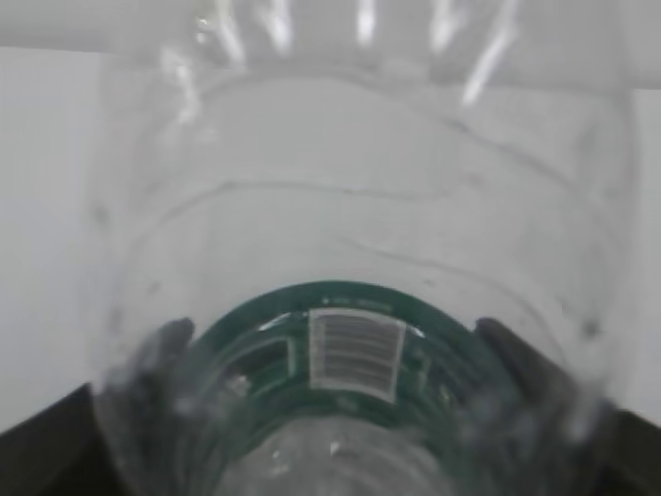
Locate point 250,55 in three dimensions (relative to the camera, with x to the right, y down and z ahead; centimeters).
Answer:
(-5.7, -12.0, 35.0)

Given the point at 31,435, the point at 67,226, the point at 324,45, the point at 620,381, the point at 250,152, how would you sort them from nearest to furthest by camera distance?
1. the point at 31,435
2. the point at 620,381
3. the point at 67,226
4. the point at 250,152
5. the point at 324,45

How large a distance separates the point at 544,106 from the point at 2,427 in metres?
0.325

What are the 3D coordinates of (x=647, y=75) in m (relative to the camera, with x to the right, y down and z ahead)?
(0.220, -0.107, 0.357)

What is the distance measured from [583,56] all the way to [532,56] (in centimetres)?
3.4

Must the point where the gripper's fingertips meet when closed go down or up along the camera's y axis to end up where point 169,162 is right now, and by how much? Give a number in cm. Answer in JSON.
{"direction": "up", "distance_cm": 6.2}

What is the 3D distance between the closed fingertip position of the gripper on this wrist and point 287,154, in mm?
184

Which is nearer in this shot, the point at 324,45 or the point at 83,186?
the point at 83,186

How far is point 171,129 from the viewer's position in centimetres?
30.0

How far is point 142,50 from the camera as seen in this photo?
351 millimetres

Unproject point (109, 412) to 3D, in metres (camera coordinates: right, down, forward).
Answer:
(-0.035, 0.029, 0.080)

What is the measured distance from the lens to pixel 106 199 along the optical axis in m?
0.251

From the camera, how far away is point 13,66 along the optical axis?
337 millimetres

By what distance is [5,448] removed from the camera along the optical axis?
2.70 inches

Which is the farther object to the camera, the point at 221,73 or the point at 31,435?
the point at 221,73

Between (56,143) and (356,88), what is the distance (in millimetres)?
183

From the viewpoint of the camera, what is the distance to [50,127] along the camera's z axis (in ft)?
0.935

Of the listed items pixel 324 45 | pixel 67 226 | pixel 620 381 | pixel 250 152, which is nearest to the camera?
pixel 620 381

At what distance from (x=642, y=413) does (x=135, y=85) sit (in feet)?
1.040

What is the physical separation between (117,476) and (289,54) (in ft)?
1.033

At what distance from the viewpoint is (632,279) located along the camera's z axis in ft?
0.699

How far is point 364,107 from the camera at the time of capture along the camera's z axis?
1.064ft

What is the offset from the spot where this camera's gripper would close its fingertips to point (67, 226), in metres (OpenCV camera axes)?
(-0.117, -0.027, 0.106)

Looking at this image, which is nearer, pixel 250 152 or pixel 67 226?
pixel 67 226

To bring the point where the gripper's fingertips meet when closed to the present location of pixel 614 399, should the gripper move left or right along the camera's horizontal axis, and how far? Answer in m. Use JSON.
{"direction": "right", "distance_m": 0.096}

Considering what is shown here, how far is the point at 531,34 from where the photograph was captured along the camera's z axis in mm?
344

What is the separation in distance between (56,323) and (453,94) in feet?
0.872
